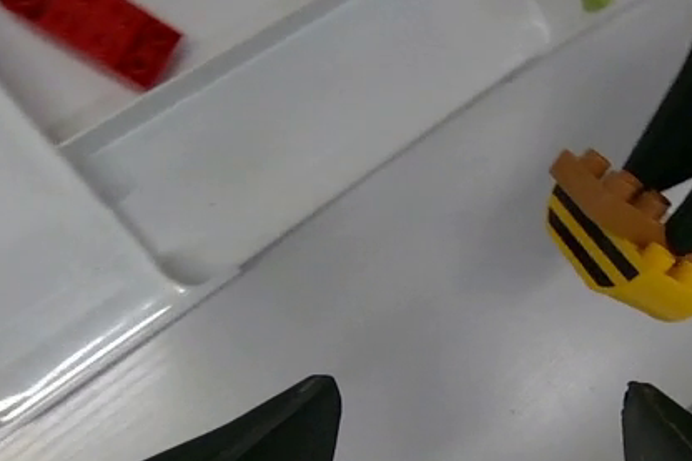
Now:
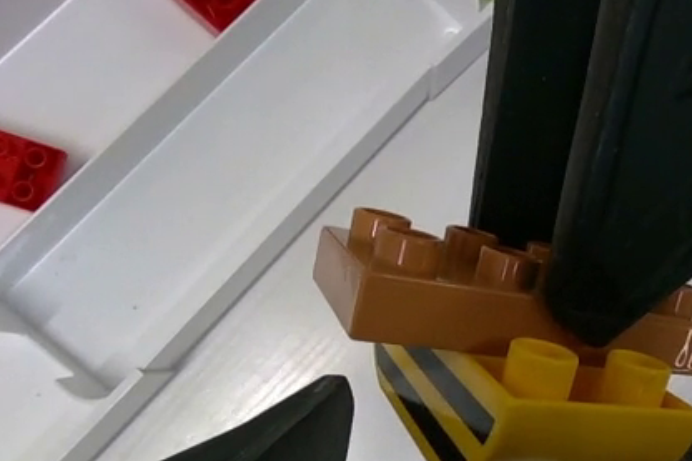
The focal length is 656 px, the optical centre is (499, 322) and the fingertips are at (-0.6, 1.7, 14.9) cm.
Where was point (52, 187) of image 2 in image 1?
[169, 68]
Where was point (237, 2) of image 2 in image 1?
out of view
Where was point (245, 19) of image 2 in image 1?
out of view
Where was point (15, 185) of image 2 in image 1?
[131, 55]
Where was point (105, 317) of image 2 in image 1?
[182, 206]
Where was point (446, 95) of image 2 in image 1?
[519, 81]
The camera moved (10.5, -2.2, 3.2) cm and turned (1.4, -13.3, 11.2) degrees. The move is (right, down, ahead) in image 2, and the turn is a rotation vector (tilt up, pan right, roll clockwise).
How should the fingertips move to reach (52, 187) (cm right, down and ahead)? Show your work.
Same point in image 1: (169, 68)
Lens distortion: small
Corrected for the turn = (169, 68) rotated by (-1.4, 13.3, -11.2) degrees = (307, 156)
Parallax in x = 307 - 52 = 255 px
Pixels from centre = 307 - 499 = -192 px
Depth = (focal length · move right - pixels from centre · move ahead) / parallax = (656 · 10.5 - (-192) · 3.2) / 255 = (6888 - (-614.4)) / 255 = 7502.4 / 255 = 29.4 cm
Right of the camera ≈ -20.3 cm
Down from the camera ≈ -6.1 cm
Offset = (right, down, depth) - fingertips = (-20.3, -6.1, 29.4) - (-0.6, 1.7, 14.9) = (-19.7, -7.8, 14.5) cm
Would the fingertips close on that exact spot? no
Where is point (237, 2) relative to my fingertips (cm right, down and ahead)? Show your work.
Same point in image 1: out of view, so can't triangulate
Depth ≈ 30.9 cm
Right of the camera ≈ -12.5 cm
Down from the camera ≈ -15.3 cm
Offset = (right, down, depth) - fingertips = (-12.5, -15.3, 30.9) - (-0.6, 1.7, 14.9) = (-11.9, -17.0, 16.0) cm
Would the fingertips close on that exact spot? no
